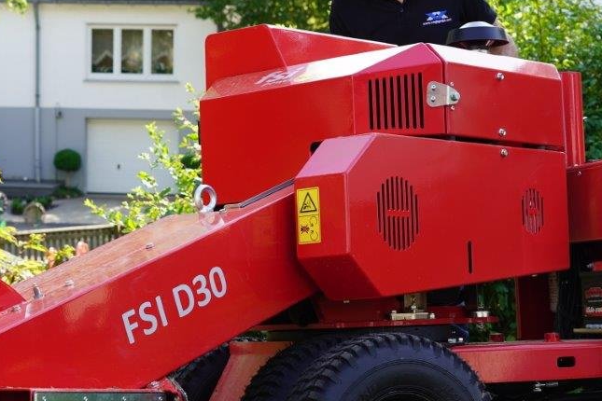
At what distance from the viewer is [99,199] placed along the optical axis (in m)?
34.8

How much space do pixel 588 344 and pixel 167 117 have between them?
30494 mm

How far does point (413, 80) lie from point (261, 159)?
0.67 meters

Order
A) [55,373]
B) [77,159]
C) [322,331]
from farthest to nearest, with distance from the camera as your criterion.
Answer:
[77,159], [322,331], [55,373]

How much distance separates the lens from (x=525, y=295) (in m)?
6.18

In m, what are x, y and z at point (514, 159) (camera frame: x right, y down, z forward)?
(0.82, -0.16, 5.42)

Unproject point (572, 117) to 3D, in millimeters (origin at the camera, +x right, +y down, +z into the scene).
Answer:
(1139, -350, 5908)

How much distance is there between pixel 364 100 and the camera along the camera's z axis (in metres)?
5.13

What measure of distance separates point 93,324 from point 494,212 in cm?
168

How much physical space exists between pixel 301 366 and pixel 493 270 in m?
0.94

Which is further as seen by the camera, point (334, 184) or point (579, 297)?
point (579, 297)

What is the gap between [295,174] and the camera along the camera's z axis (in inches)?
206

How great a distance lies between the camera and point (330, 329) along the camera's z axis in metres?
5.18

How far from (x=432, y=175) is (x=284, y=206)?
563 millimetres

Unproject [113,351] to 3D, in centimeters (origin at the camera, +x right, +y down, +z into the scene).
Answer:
(-61, 49, 453)

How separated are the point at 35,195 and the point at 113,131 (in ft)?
9.15

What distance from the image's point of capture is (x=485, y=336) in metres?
9.69

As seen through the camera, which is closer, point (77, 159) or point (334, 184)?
point (334, 184)

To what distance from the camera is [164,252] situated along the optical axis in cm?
469

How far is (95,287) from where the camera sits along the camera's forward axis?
4.52 metres

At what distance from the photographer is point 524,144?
5.53 m

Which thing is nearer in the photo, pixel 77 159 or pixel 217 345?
pixel 217 345

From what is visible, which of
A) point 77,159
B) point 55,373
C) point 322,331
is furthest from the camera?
point 77,159
